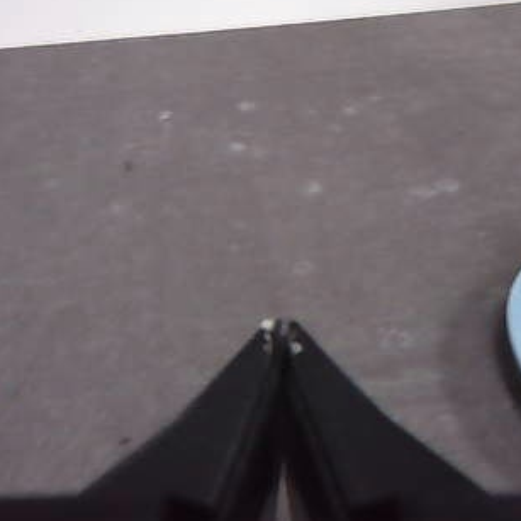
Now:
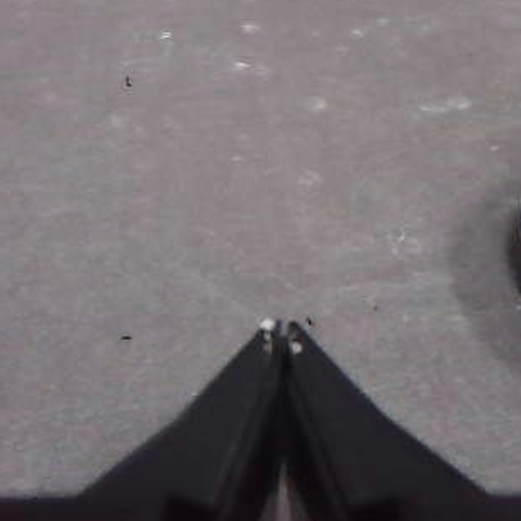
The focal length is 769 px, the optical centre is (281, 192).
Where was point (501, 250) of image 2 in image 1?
[488, 345]
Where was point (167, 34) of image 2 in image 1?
[166, 115]
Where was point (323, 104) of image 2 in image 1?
[317, 188]
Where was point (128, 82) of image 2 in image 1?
[128, 166]
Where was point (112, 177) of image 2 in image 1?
[113, 268]
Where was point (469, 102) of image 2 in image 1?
[458, 185]
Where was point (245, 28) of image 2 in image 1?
[242, 106]
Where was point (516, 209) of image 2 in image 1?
[503, 301]
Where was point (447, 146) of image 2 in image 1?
[436, 232]
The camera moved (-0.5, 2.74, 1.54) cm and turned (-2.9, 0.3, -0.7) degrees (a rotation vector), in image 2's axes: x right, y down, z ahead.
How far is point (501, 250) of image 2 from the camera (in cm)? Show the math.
Same point in image 1: (488, 345)
Lens distortion: small
Without the rotation = (488, 345) rotated by (2.9, -0.3, 0.7) degrees = (480, 307)
Disparity in y = 307 − 250 = 57 px
Pixels from centre = 307 − 192 = 115 px
Depth = (focal length × move down − pixels from centre × move ahead) / disparity = (769 × 2.74 − 115 × 1.54) / 57 = (2107.06 − 177.1) / 57 = 1929.96 / 57 = 33.9 cm
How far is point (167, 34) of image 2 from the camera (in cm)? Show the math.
Same point in image 1: (166, 115)
Lens distortion: small
Without the rotation = (166, 115) rotated by (2.9, -0.3, 0.7) degrees = (162, 74)
Disparity in y = 74 − 34 = 40 px
Pixels from centre = 74 − 192 = -118 px
Depth = (focal length × move down − pixels from centre × move ahead) / disparity = (769 × 2.74 − (-118) × 1.54) / 40 = (2107.06 − (-181.72)) / 40 = 2288.78 / 40 = 57.2 cm
